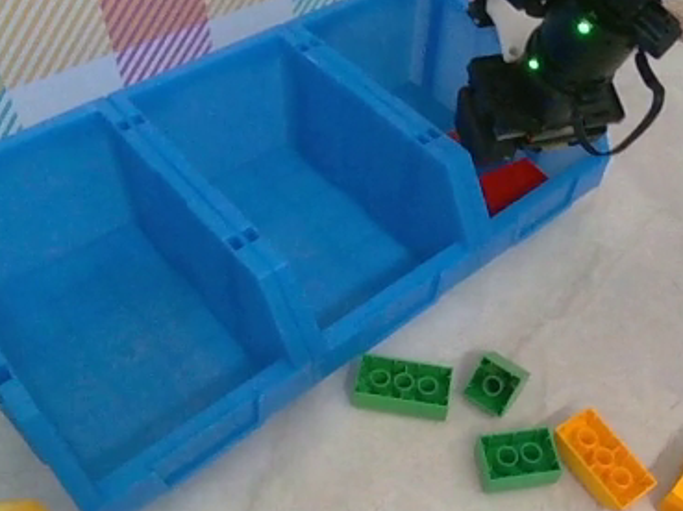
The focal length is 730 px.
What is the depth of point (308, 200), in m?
0.605
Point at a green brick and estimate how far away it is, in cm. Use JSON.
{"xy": [517, 460], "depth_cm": 45.6}
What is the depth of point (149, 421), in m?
0.475
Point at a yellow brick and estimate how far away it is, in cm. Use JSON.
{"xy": [591, 447], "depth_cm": 46.6}
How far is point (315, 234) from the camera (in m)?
0.583
